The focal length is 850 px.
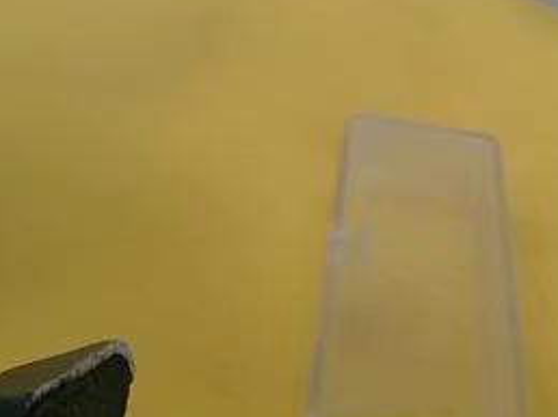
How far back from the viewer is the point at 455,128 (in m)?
0.23

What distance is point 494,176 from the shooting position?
21.2 centimetres

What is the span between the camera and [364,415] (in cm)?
15.1

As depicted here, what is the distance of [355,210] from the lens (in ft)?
0.64

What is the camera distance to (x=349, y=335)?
165 millimetres

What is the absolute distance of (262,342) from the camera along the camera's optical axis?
16.5 centimetres

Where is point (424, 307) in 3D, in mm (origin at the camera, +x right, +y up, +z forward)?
(30, -20, 173)

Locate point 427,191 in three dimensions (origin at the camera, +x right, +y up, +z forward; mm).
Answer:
(35, 4, 203)

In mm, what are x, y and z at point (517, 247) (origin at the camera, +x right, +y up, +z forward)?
(54, -9, 191)

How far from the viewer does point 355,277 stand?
0.582 feet

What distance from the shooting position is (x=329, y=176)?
8.17 inches

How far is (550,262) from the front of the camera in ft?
0.62
